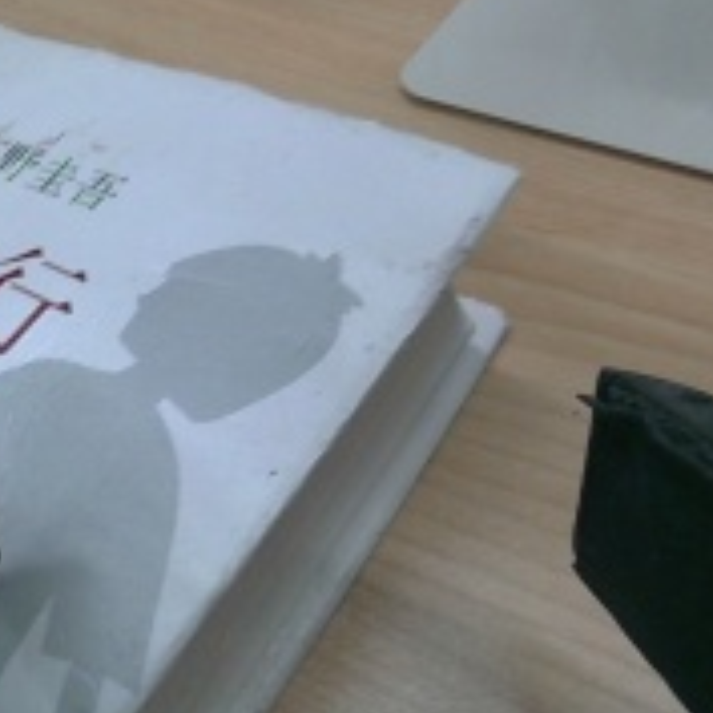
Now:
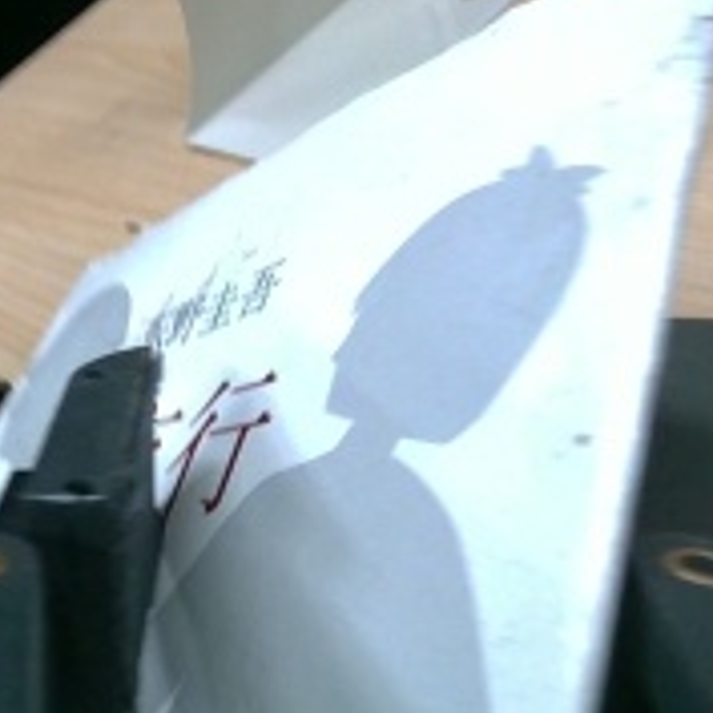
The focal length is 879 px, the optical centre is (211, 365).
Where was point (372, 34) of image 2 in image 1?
out of view
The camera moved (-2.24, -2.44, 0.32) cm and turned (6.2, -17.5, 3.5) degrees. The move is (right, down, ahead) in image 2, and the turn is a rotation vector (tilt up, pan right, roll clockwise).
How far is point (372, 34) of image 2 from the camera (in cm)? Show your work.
Match in image 1: out of view, so can't triangulate
Depth by eye ≈ 35.4 cm
